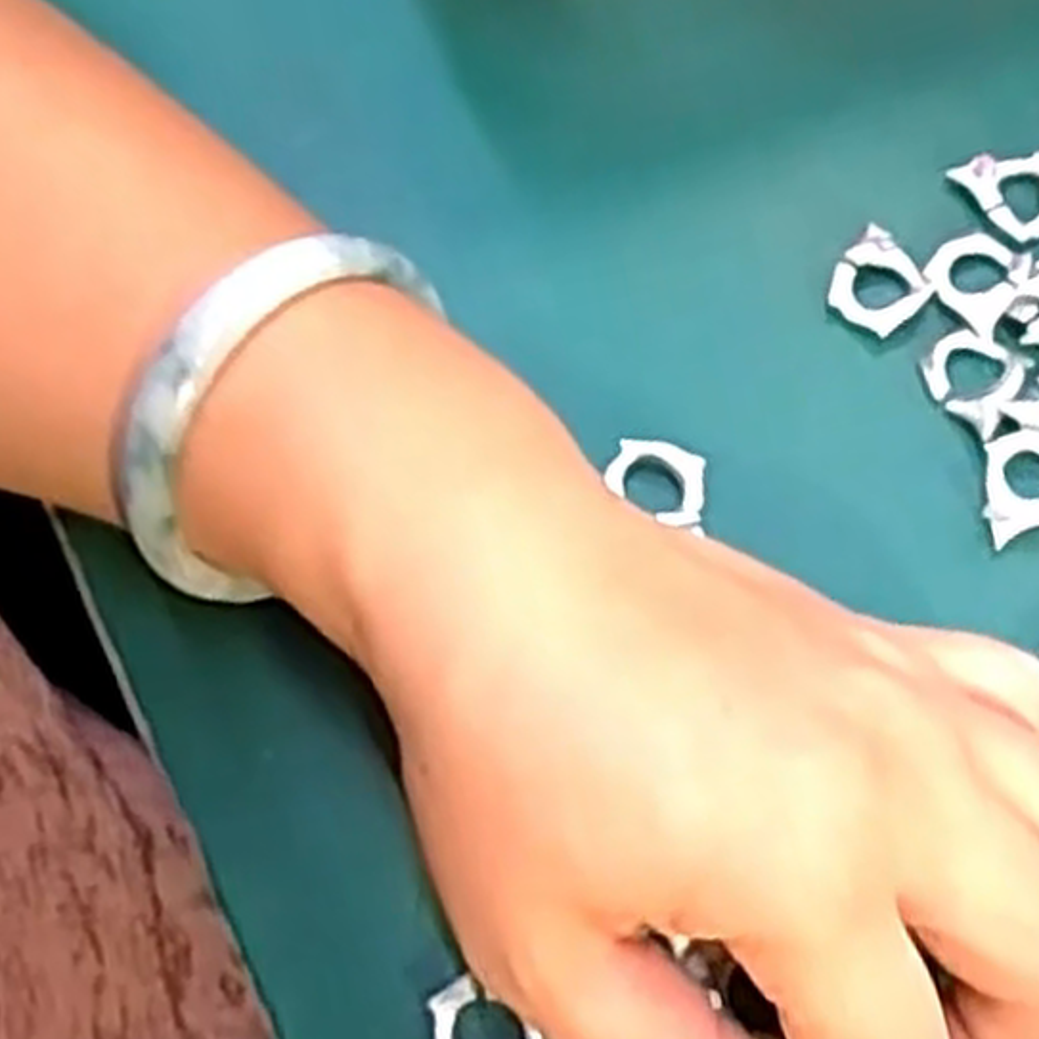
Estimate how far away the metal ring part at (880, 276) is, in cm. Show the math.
Opposite edges: (842, 254), (911, 323)
Physical size ≈ 2.1 cm
Size in the image = sqrt((911 - 842)^2 + (323 - 254)^2) = 98 px
Focal length ≈ 1490 px
Distance = focal length * physical size / size in the image = 1490 * 2.1 / 98 = 31.9 cm
